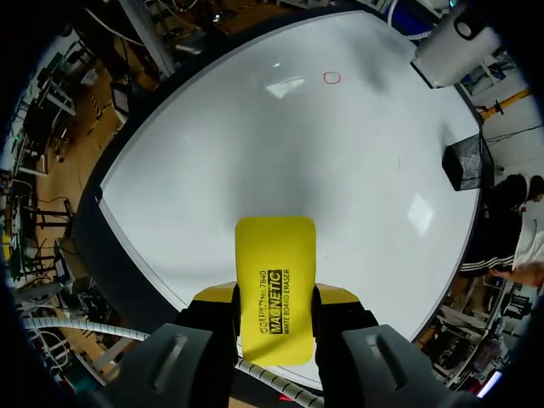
From where the camera stands, is the eraser at x=275, y=255 or point x=383, y=209 closer?
=> The eraser at x=275, y=255, I think.
From where the camera stands, is point x=292, y=293 or point x=346, y=267 closer?
=> Point x=292, y=293, I think.
If you stretched a string from the eraser at x=275, y=255 straight to point x=383, y=209, how long would it be, in cm?
=> Close to 17.7 centimeters.
distance camera point x=399, y=331
Answer in cm.
=> Estimated at 19.4 centimeters.
Find the depth of point x=246, y=63. Answer in cm.
=> Around 20.3 centimeters.
please estimate depth for point x=184, y=173
Answer in cm.
=> Its depth is about 18.9 centimeters.
What depth does the camera see point x=291, y=130 at, in cm?
=> Looks like 20.0 centimeters.
